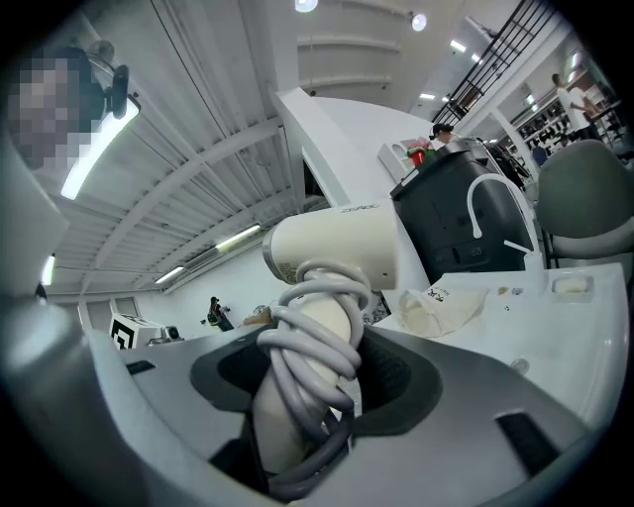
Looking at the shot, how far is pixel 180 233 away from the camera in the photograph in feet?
8.405

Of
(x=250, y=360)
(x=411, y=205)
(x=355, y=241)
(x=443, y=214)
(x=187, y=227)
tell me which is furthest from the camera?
(x=187, y=227)

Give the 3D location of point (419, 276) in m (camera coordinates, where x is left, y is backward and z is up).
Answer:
(-0.638, -0.796, -0.156)

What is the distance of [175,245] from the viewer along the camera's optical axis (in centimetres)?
278.7

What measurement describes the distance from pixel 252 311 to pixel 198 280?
192.2cm

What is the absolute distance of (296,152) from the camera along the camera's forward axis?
1.966 m

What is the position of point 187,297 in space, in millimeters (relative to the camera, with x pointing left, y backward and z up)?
(3924, -3682, -1431)

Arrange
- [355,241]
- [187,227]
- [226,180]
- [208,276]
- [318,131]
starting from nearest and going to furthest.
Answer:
[355,241] → [318,131] → [226,180] → [187,227] → [208,276]

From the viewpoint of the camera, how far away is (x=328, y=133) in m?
0.905

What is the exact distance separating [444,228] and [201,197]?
10.153ft

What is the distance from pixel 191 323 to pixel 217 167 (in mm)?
4568

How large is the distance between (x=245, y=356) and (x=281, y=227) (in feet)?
0.291

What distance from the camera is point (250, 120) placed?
1378 mm

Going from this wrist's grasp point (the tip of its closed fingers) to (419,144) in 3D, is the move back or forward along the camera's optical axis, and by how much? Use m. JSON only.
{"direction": "forward", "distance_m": 0.436}

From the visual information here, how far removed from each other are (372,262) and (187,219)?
342.5cm

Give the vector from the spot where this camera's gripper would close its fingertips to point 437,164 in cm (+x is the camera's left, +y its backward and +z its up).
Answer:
(-56.3, -40.2, 44.6)

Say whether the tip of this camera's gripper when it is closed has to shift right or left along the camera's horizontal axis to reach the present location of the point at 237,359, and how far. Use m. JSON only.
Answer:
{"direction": "left", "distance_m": 0.030}

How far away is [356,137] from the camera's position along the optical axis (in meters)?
2.026

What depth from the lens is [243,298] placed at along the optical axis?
3.999 m

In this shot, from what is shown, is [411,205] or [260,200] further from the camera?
[260,200]

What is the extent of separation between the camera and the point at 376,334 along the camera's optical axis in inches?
3.13

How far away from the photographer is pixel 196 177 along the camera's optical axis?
1.709 m

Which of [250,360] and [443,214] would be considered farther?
[443,214]

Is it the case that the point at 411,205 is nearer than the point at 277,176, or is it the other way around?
the point at 411,205

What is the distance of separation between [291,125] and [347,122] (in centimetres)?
166.6

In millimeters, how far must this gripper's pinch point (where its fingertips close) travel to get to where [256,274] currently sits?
4406

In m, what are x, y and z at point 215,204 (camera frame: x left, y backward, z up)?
(1.901, -2.484, 0.898)
